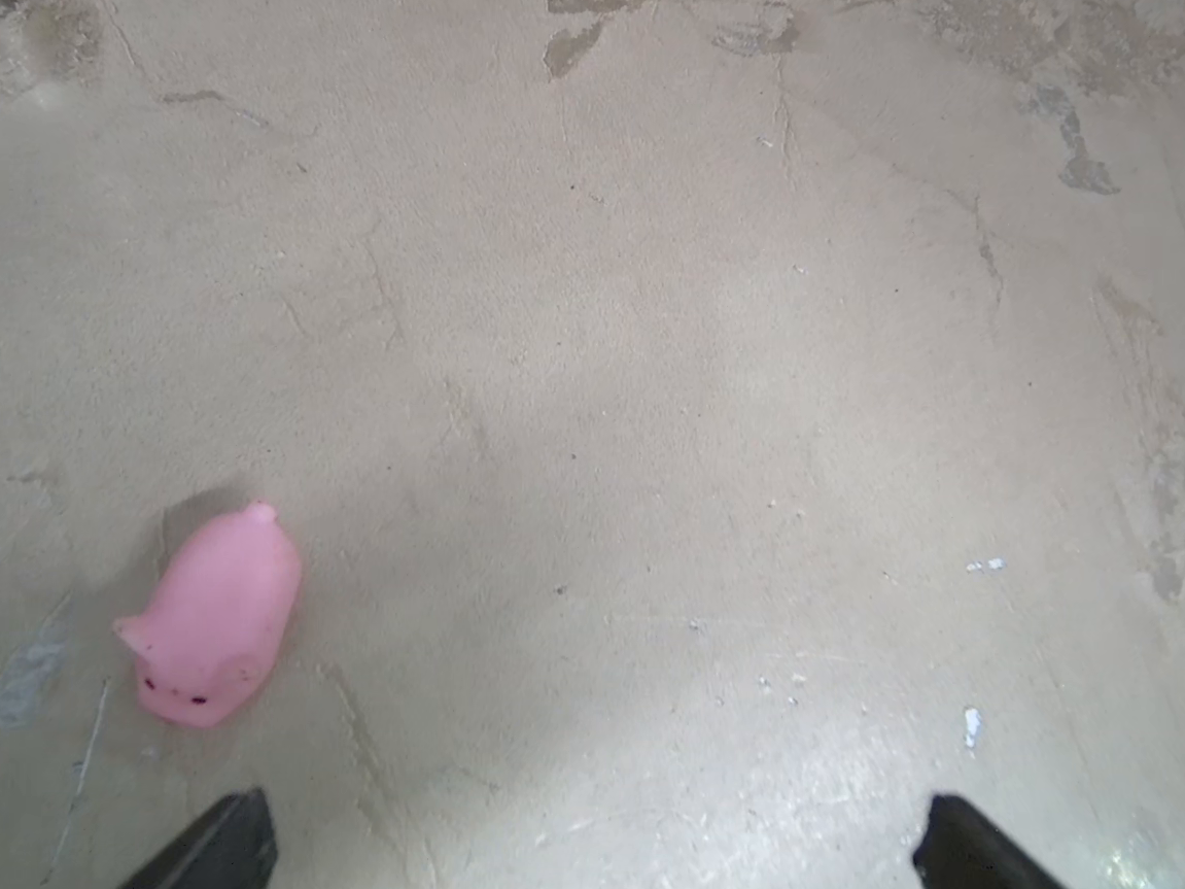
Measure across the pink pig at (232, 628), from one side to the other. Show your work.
Physical size ≈ 3.2 cm
Edges: (166, 570), (273, 665)
Size in the image = √((273 - 166)² + (665 - 570)²) = 143 px
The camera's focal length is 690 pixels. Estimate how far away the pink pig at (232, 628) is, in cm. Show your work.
Distance from the camera = focal length · physical size / size in the image = 690 · 3.2 / 143 = 15.4 cm
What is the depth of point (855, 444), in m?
0.244
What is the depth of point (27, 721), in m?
0.166
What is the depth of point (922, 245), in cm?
28.1
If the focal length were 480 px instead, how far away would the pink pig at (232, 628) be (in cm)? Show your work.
Distance from the camera = focal length · physical size / size in the image = 480 · 3.2 / 143 = 10.7 cm
